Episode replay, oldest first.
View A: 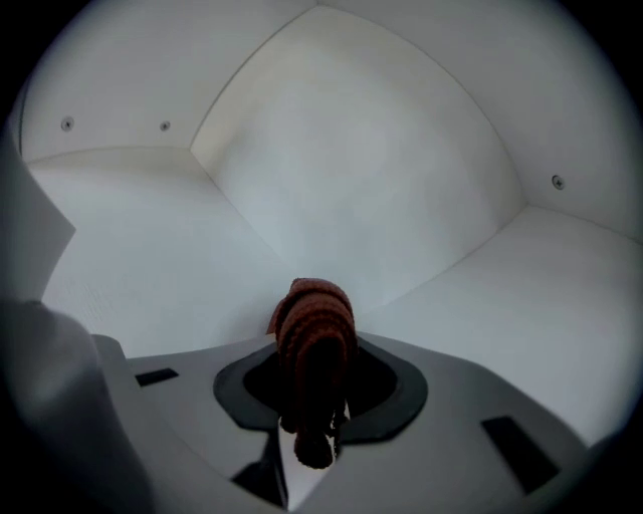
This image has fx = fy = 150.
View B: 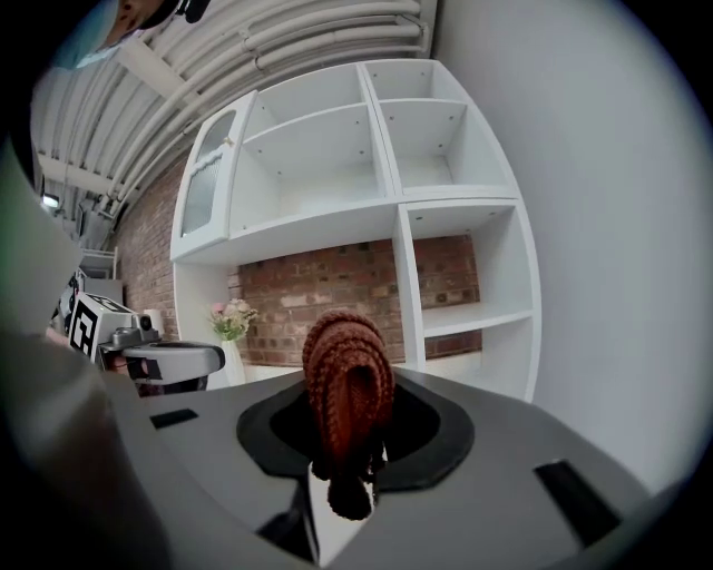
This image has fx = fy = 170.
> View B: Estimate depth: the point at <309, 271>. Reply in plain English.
Estimated at 650 millimeters.
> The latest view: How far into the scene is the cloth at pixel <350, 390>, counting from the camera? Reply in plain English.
I'd say 63 millimeters.
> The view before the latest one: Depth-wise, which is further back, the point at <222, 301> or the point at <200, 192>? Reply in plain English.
I think the point at <200, 192>.
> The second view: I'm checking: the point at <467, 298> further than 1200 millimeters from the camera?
No
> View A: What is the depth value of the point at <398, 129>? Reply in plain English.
Roughly 116 millimeters from the viewpoint.
